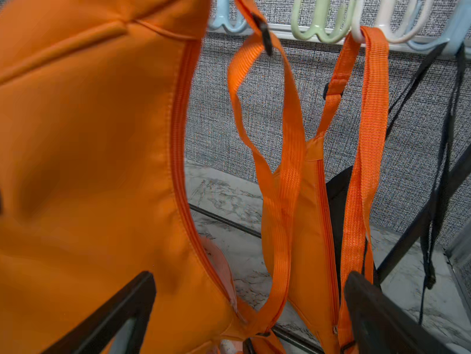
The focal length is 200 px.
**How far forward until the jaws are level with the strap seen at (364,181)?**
5.1 inches

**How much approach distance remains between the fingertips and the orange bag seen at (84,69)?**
1.3 inches

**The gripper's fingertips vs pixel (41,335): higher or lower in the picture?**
higher

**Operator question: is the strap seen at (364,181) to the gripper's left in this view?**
nope

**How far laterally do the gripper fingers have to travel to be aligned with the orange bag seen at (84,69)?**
left by 2.9 inches

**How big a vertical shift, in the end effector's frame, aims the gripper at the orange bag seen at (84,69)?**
up by 3.4 inches

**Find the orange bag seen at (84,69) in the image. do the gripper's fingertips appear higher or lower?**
lower

